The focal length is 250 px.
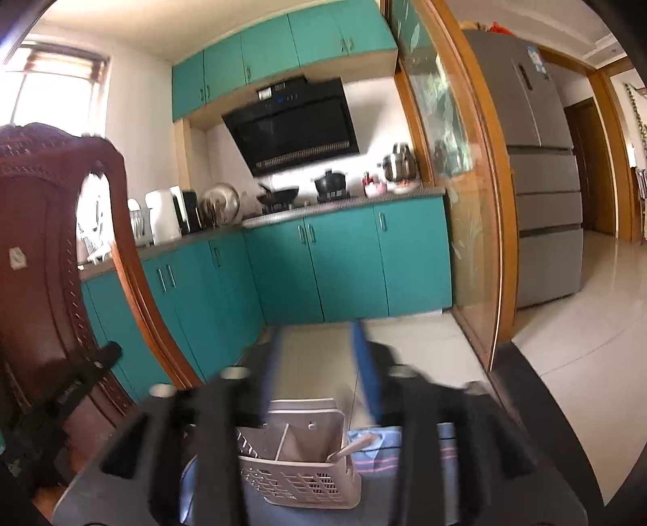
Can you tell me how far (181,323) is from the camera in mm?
939

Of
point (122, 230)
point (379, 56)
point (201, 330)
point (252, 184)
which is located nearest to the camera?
point (122, 230)

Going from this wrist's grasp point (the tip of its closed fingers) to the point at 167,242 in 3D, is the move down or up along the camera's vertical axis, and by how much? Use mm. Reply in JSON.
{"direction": "up", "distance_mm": 125}

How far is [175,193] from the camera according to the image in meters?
1.06

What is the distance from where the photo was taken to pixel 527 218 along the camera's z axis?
104.0cm

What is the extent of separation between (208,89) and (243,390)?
82.59 inches

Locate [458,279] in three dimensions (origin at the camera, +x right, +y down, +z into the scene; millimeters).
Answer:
(818, 97, 1309)

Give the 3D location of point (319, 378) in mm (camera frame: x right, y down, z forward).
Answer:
(-4, 563, 1135)

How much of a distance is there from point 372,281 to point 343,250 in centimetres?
26.0

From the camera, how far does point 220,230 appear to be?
132.4 centimetres

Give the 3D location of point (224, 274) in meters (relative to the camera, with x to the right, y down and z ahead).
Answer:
(-0.529, 0.059, 1.307)

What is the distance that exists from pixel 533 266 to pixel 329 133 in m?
1.64

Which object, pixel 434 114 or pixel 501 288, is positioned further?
pixel 434 114

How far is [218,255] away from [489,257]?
4.302 feet

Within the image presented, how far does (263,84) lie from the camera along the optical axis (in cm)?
143.5

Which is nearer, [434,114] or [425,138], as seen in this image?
[434,114]

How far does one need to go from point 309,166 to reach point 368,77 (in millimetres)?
925

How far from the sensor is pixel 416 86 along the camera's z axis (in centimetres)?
126.1

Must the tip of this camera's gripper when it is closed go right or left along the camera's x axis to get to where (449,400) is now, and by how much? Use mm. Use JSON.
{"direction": "right", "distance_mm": 41}

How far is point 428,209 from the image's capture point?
131.5 centimetres

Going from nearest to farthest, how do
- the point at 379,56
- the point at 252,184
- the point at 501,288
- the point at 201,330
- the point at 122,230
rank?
1. the point at 122,230
2. the point at 501,288
3. the point at 201,330
4. the point at 379,56
5. the point at 252,184

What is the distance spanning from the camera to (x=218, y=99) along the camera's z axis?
4.784ft

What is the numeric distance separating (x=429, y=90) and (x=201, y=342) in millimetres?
1804

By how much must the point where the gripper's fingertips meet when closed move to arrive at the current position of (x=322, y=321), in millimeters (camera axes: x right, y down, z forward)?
(17, 349, 1489)

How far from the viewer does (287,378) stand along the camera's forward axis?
1.17 meters

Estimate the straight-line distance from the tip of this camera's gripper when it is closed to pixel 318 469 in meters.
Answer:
0.16
